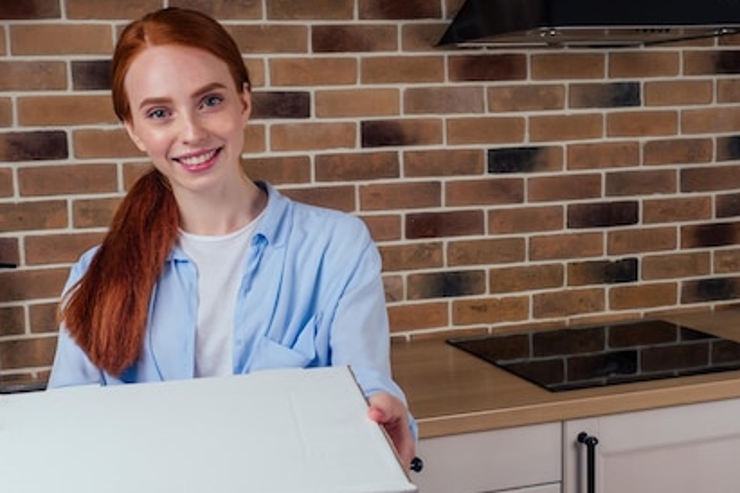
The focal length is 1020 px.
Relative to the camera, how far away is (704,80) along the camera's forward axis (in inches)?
104

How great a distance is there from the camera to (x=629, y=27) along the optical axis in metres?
2.08

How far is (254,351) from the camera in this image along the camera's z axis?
1.34 metres

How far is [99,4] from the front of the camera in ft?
6.96

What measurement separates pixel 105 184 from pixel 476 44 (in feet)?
2.96

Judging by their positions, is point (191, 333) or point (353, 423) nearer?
point (353, 423)

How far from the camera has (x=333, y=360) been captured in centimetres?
133

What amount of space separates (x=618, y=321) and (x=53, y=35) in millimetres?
1532

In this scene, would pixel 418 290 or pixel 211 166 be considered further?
pixel 418 290

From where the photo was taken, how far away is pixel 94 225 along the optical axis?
2.18m

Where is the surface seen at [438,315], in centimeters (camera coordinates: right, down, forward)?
(16, 17, 246)

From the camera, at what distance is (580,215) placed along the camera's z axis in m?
2.57

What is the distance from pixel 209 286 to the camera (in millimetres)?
1389

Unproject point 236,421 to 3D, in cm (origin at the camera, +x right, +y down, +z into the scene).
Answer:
(-13, 18, 101)

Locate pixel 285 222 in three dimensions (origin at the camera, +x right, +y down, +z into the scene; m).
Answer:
(-0.12, -0.03, 1.39)

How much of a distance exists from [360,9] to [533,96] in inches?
19.0

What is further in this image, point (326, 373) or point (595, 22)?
point (595, 22)

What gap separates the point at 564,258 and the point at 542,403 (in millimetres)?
749

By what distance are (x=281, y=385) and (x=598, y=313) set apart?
1635 millimetres

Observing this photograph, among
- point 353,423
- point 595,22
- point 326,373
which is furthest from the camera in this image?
point 595,22

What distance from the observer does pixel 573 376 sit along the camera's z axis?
207 cm

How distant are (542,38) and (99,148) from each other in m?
1.03

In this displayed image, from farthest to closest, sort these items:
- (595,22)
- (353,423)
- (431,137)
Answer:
(431,137) → (595,22) → (353,423)
